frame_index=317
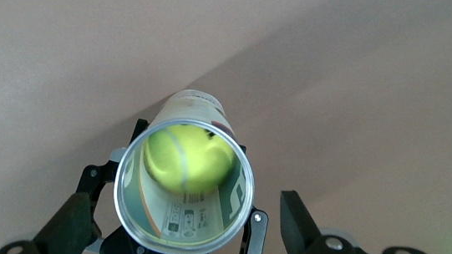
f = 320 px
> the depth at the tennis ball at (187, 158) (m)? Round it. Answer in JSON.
{"value_m": 0.21}
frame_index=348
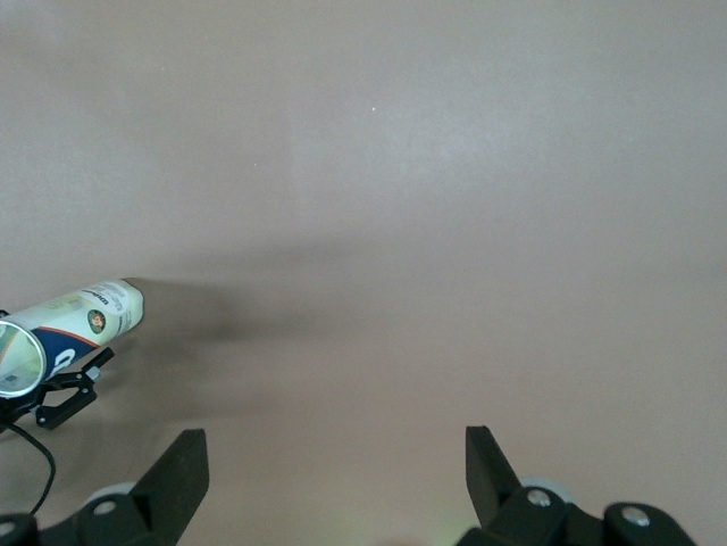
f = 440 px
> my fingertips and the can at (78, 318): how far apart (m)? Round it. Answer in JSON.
{"value_m": 0.43}
